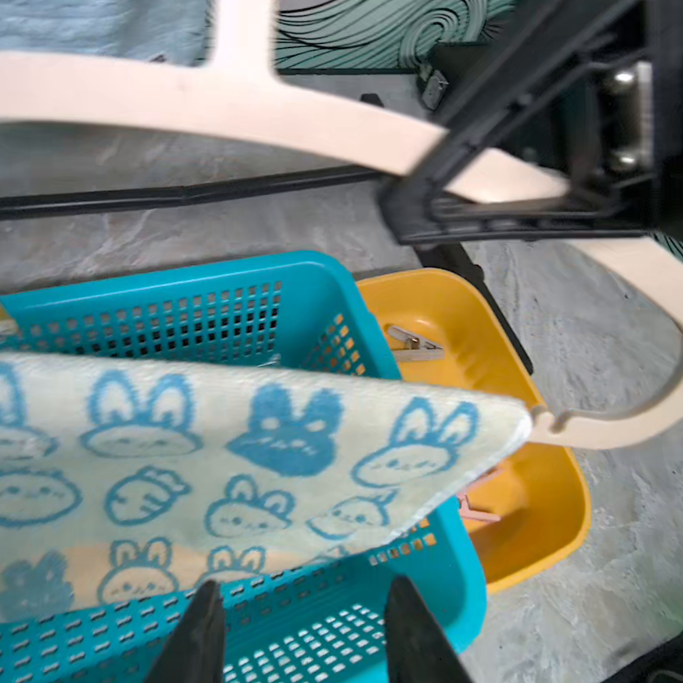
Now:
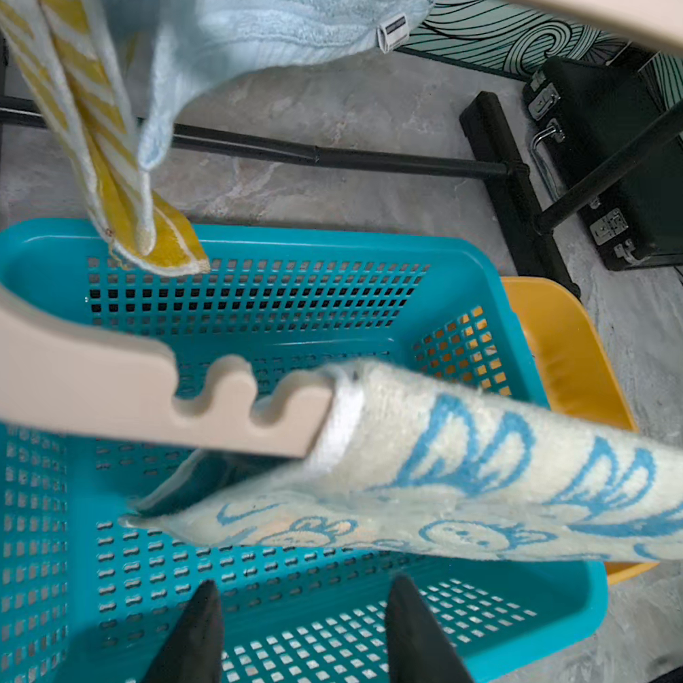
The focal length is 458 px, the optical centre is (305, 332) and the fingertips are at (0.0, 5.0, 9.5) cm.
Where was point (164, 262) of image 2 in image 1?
out of view
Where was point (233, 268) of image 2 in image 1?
[89, 324]
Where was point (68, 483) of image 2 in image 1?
out of view
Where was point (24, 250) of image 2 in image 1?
out of view
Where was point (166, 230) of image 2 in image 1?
out of view
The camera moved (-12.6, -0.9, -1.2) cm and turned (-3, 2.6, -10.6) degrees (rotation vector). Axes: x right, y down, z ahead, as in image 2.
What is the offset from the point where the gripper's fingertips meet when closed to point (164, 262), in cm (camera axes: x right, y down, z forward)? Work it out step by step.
Same point in image 1: out of view, so can't triangulate
Depth ≈ 25.0 cm
Right of the camera ≈ -7.7 cm
Down from the camera ≈ -3.6 cm
From the fingertips = (right, down, depth) − fingertips = (-7.7, -3.6, 25.0) − (0.0, 5.0, 9.5) = (-7.7, -8.6, 15.5) cm
Would closing now pinch that exact spot? no
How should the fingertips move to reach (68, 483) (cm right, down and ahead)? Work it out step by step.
Same point in image 1: out of view, so can't triangulate
Depth ≈ 29.8 cm
Right of the camera ≈ -15.4 cm
Down from the camera ≈ 9.2 cm
From the fingertips = (right, down, depth) − fingertips = (-15.4, 9.2, 29.8) − (0.0, 5.0, 9.5) = (-15.4, 4.2, 20.3) cm
Would closing now pinch that exact spot? no
